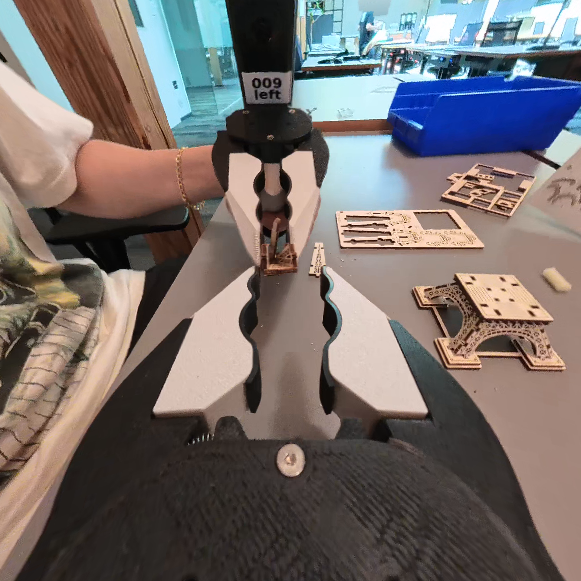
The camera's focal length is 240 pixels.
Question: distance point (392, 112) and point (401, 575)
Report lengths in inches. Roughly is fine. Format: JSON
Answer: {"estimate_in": 30}

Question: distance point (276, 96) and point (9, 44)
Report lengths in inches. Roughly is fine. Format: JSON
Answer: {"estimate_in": 125}

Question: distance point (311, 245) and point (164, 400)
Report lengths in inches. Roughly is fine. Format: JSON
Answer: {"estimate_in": 10}

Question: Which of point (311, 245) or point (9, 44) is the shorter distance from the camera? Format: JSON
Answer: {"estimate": "point (311, 245)"}

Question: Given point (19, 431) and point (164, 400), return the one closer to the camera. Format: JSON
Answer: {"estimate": "point (164, 400)"}

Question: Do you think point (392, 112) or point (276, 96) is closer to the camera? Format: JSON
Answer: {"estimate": "point (276, 96)"}

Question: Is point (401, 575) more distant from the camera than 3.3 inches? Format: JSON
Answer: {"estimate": false}

